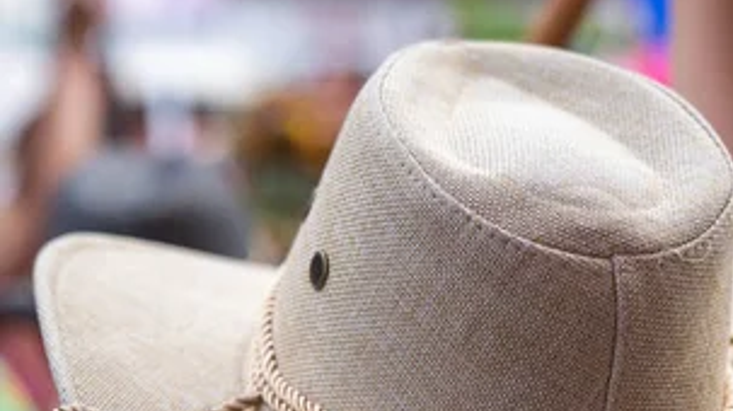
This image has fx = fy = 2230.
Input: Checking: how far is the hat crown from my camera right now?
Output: 77.6 cm
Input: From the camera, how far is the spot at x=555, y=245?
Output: 77.6 cm
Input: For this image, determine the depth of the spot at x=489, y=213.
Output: 77.6 cm
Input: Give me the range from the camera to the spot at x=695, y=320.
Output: 81.5 cm
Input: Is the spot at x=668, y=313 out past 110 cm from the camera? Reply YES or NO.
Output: NO
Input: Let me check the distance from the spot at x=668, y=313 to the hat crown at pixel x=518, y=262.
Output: 6.2 cm
